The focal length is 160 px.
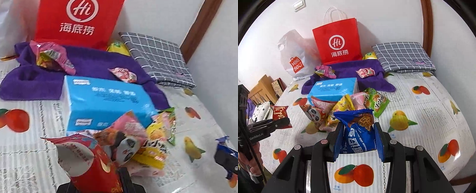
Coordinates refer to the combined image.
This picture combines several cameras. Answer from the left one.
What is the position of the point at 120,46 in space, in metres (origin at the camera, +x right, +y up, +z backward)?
(0.007, 0.175, -0.528)

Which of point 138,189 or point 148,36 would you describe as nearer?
point 138,189

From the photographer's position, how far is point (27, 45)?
1.138 ft

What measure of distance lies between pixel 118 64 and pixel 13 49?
1.021 ft

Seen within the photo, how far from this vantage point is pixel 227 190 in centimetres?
26.1

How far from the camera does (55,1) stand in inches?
12.85

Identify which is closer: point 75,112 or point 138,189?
point 138,189

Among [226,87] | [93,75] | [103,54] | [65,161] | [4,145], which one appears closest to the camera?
[65,161]

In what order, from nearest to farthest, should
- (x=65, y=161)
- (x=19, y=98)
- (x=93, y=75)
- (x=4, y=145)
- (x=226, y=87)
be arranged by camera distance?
1. (x=65, y=161)
2. (x=4, y=145)
3. (x=19, y=98)
4. (x=93, y=75)
5. (x=226, y=87)

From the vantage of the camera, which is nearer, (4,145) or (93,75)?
(4,145)

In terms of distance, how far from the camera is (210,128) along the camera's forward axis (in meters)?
0.445

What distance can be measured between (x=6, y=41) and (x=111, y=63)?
311 mm

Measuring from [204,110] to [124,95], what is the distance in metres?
0.412

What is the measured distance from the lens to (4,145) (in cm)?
16.7

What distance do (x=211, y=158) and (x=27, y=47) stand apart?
0.542 metres

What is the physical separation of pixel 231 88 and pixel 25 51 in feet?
2.568

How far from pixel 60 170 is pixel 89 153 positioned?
0.453ft

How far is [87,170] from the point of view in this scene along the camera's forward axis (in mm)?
69

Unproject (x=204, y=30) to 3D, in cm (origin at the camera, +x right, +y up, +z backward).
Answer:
(43.7, 36.4, -67.0)

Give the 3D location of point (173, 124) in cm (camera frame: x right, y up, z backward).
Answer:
(11.4, -5.3, -31.1)

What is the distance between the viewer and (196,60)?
29.24 inches

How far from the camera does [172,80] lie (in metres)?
0.532

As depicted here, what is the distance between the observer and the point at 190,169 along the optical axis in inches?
10.44
